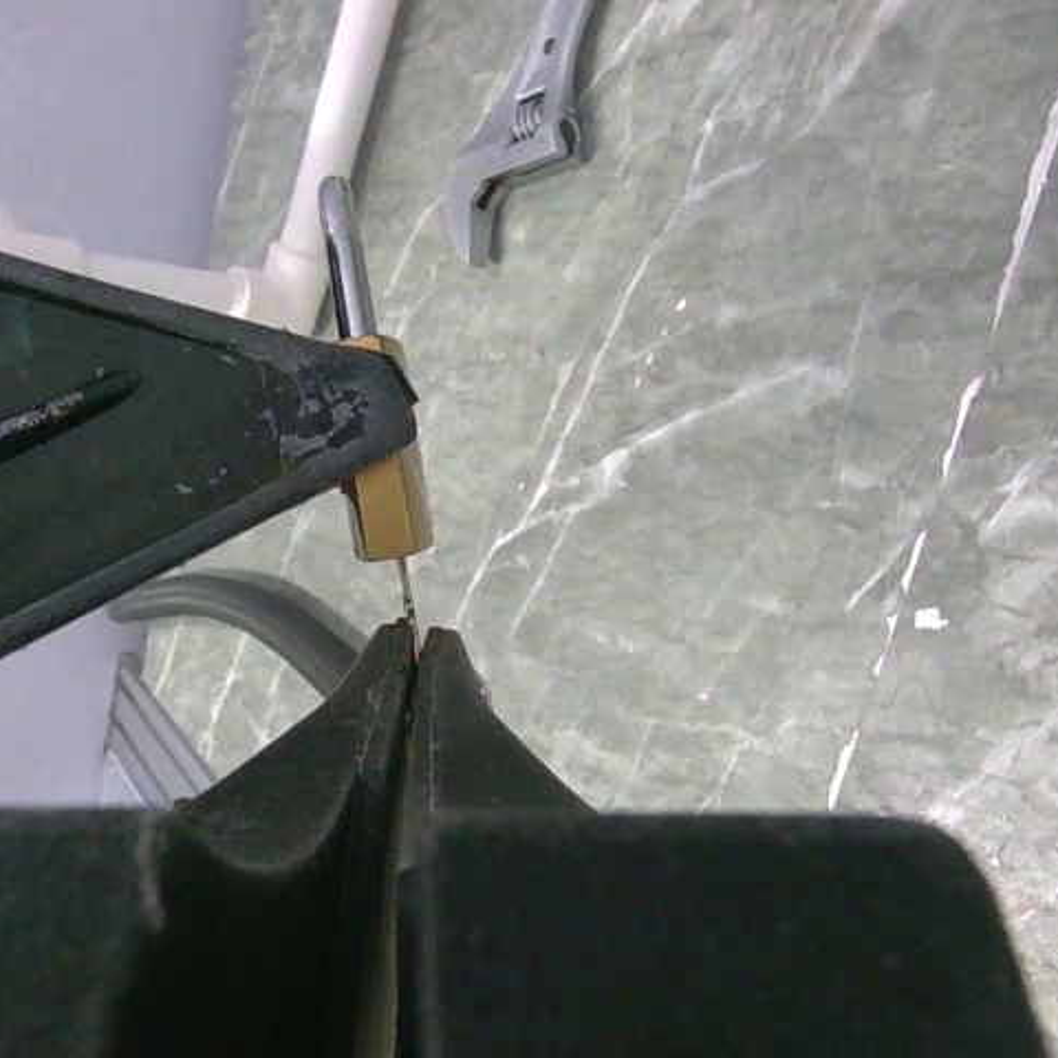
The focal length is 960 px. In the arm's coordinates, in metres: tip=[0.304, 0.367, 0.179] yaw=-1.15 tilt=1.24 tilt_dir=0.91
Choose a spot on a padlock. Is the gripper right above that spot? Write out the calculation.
Padlock: at (393, 497)
Going straight down, the gripper lands at: (419, 644)
Gap right in the picture ~ 0.013 m (measured parallel to the ground, though from here the point appears left of the landing spot)
Gap up in the picture ~ 0.020 m
Picture right, in the arm's axes = (cos(yaw), sin(yaw)) = (cos(-1.15), sin(-1.15)) = (0.408, -0.913)
Picture up, in the arm's axes = (-sin(yaw), cos(yaw)) = (0.913, 0.408)
Move = gap right * picture right + gap up * picture up = 0.013 * (0.408, -0.913) + 0.020 * (0.913, 0.408) = (0.024, -0.004) m
New position = tip + move = (0.304, 0.367) + (0.024, -0.004) = (0.328, 0.363) m
Length of the move = sqrt(0.024**2 + (-0.004)**2) = 0.024 m
Lined up (within 0.02 m)? 0.024 >= 0.02, so no
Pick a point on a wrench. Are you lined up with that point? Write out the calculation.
Wrench: at (521, 150)
Going straight down, the gripper lands at: (419, 644)
Gap right in the picture ~ -0.135 m (measured parallel to the ground, though from here the point appears right of the landing spot)
Gap up in the picture ~ 0.183 m
Picture right, in the arm's axes = (cos(yaw), sin(yaw)) = (cos(-1.15), sin(-1.15)) = (0.408, -0.913)
Picture up, in the arm's axes = (-sin(yaw), cos(yaw)) = (0.913, 0.408)
Move = gap right * picture right + gap up * picture up = -0.135 * (0.408, -0.913) + 0.183 * (0.913, 0.408) = (0.112, 0.198) m
New position = tip + move = (0.304, 0.367) + (0.112, 0.198) = (0.416, 0.565) m
Length of the move = sqrt(0.112**2 + 0.198**2) = 0.227 m
Lined up (within 0.02 m)? 0.227 >= 0.02, so no
